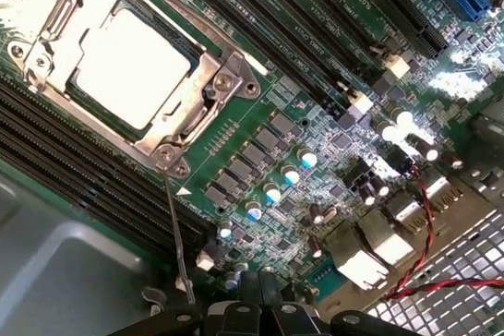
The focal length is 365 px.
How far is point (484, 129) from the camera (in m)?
0.178
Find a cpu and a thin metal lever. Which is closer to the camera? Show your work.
Cpu: at (131, 66), depth ≈ 16.3 cm
Thin metal lever: at (176, 235), depth ≈ 19.4 cm
Comparison: 16.3 < 19.4
Answer: cpu
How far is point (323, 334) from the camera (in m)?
0.091
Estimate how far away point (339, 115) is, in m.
0.163
